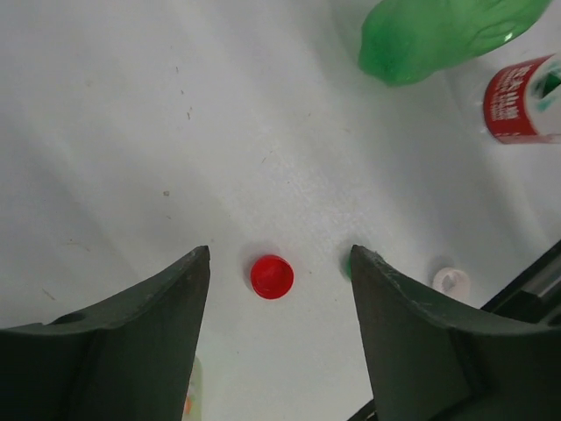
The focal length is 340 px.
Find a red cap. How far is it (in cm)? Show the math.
Pixel: (272, 275)
Edges: (256, 262), (286, 292)
Size in the image = sqrt((286 - 256)^2 + (292 - 262)^2) = 42 px
True size: about 3.3 cm
Distance from the camera = focal length * true size / size in the image = 340 * 3.3 / 42 = 26.7 cm
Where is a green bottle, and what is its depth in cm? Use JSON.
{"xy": [414, 39], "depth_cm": 20.0}
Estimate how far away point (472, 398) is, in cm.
6.0
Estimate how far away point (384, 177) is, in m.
0.282
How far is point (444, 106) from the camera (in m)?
0.287
